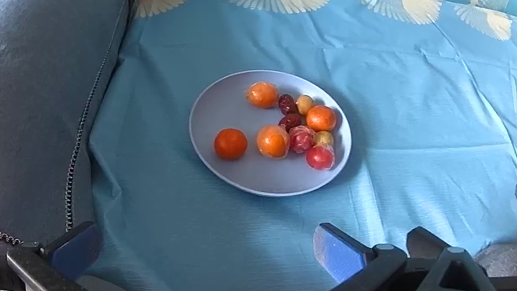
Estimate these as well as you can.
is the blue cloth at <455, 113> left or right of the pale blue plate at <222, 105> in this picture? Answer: right
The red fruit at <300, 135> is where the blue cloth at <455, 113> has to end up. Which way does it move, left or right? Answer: left
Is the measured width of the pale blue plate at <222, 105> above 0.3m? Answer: no
